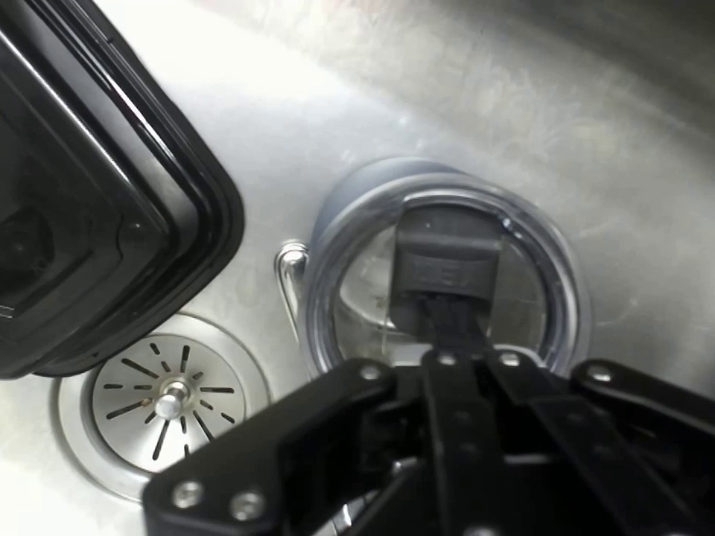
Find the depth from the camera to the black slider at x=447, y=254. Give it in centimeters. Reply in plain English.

In camera coordinates, the black slider at x=447, y=254 has a depth of 16.8 centimeters.

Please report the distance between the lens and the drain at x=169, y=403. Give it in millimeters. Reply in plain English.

The depth of the drain at x=169, y=403 is 280 millimeters.

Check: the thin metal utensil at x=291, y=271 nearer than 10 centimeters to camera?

no

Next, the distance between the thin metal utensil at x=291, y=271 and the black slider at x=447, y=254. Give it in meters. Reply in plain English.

The real-world distance between the thin metal utensil at x=291, y=271 and the black slider at x=447, y=254 is approximately 0.111 meters.

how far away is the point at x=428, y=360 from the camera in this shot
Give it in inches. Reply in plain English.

The z-distance from the camera to the point at x=428, y=360 is 5.0 inches.

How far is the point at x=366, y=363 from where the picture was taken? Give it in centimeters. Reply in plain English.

The point at x=366, y=363 is at a depth of 12.2 centimeters.

